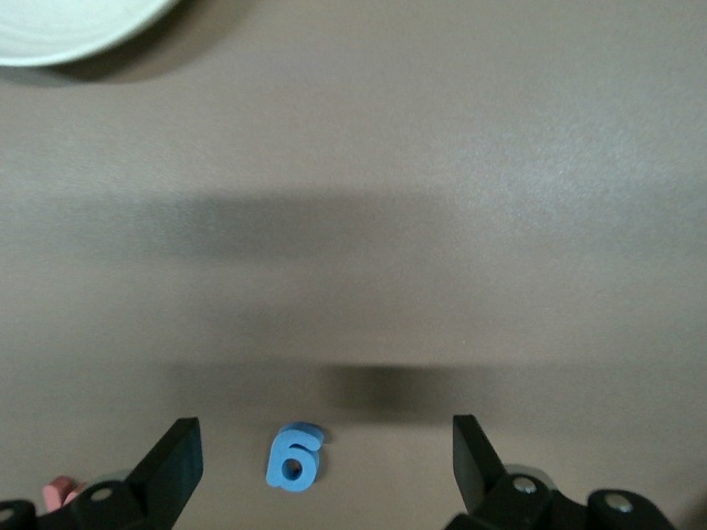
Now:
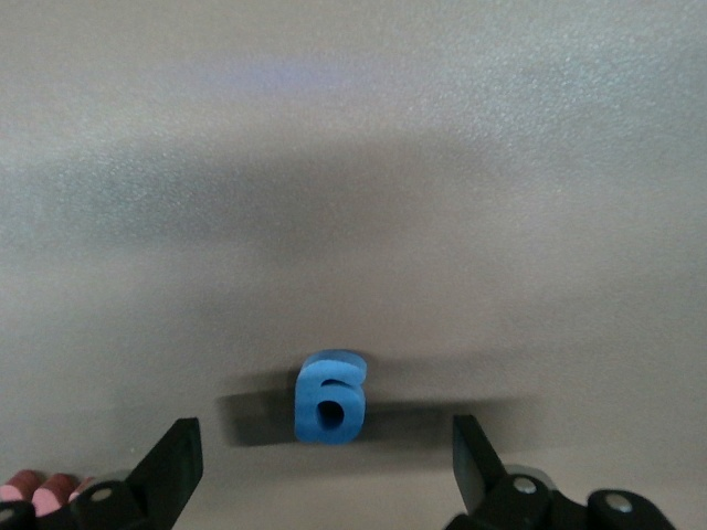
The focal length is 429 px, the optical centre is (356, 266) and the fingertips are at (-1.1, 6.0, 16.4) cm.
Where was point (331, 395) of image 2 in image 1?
[295, 455]
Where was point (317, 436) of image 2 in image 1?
[281, 483]
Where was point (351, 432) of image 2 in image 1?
[306, 483]
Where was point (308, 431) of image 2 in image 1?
[276, 478]
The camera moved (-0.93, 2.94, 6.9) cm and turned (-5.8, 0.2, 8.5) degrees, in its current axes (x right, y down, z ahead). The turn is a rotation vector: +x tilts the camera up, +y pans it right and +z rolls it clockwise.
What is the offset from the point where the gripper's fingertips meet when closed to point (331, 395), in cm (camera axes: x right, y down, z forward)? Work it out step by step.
In image 1: (295, 455)
Lens distortion: small, but the parallax is too slight for a reliable depth
Depth by eye: about 14.1 cm
Right of the camera = (x - centre x) * depth / focal length = (331 - 356) * 14.1 / 429 = -0.8 cm
Down from the camera = (y - centre y) * depth / focal length = (395 - 266) * 14.1 / 429 = 4.2 cm
From the fingertips = (right, down, depth) - fingertips = (-0.8, 4.2, 14.1) - (-1.1, 6.0, 16.4) = (0.3, -1.8, -2.3) cm
Is that point where the fingertips would close? no
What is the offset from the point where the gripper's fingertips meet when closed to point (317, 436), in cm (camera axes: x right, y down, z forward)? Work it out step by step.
In image 1: (281, 483)
Lens distortion: small
Corrected for the turn = (281, 483) rotated by (5.8, -0.2, -8.5) degrees = (311, 439)
Parallax in x = 311 - 317 = -6 px, too small to triangulate
Depth by eye: about 14.5 cm
Right of the camera = (x - centre x) * depth / focal length = (317 - 356) * 14.5 / 429 = -1.3 cm
Down from the camera = (y - centre y) * depth / focal length = (436 - 266) * 14.5 / 429 = 5.7 cm
From the fingertips = (right, down, depth) - fingertips = (-1.3, 5.7, 14.5) - (-1.1, 6.0, 16.4) = (-0.2, -0.3, -1.9) cm
Is that point where the fingertips would close? yes
